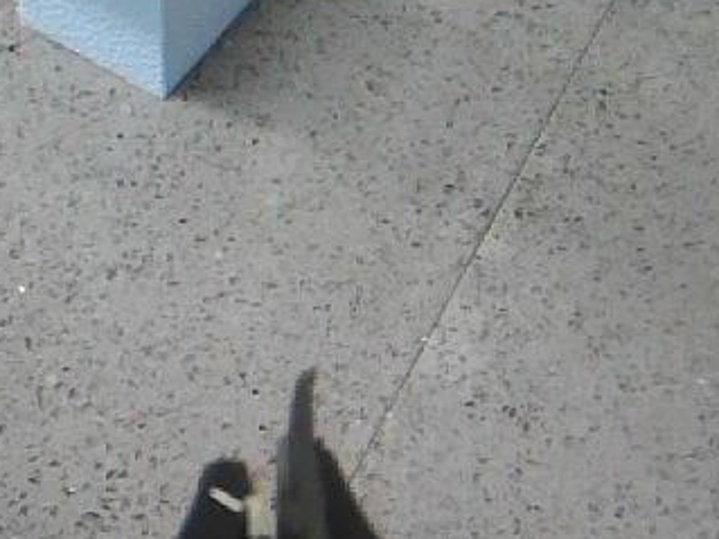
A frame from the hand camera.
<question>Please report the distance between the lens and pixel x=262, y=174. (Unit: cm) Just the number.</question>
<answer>34.5</answer>
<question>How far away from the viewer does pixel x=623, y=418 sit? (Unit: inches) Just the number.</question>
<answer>12.6</answer>
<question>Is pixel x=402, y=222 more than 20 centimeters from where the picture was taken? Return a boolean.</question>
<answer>True</answer>
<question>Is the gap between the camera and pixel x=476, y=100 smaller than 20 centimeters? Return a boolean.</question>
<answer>False</answer>
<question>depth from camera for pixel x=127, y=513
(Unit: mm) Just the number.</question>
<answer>286</answer>
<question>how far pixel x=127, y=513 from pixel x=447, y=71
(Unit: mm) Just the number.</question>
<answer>181</answer>
